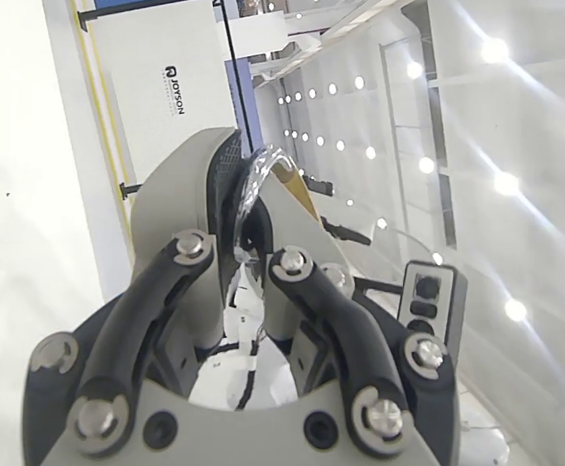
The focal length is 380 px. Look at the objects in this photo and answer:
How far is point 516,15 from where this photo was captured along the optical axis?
259.13 inches

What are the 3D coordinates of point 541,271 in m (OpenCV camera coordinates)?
(5.059, 0.747, 7.848)

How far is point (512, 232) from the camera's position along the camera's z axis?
8.156m

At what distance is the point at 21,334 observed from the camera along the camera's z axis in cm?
41.4

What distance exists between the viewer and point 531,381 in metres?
8.841

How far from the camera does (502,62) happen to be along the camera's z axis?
7195mm

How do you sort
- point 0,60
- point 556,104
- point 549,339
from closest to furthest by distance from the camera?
point 0,60 → point 556,104 → point 549,339

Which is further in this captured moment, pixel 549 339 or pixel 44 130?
pixel 549 339

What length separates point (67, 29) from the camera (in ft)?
7.505

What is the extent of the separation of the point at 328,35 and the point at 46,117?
11185 mm

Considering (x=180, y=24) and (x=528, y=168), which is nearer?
(x=180, y=24)

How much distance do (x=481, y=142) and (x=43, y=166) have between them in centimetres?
915.3

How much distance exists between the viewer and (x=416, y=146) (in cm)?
966.5

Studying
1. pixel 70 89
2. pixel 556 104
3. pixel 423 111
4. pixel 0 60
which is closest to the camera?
pixel 0 60

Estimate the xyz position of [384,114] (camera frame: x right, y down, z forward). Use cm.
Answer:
(278.0, -318.6, 1008.3)

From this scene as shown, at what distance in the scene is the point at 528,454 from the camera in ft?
30.385

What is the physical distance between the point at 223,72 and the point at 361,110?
28.669 feet

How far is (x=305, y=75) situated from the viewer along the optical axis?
37.576 ft

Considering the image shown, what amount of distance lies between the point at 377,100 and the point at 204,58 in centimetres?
835.7

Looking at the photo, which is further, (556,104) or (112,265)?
(556,104)

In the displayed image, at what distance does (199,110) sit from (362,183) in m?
9.207

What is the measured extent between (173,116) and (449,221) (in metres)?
8.398

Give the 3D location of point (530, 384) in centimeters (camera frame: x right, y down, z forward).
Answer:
(530.5, 321.9, 886.4)
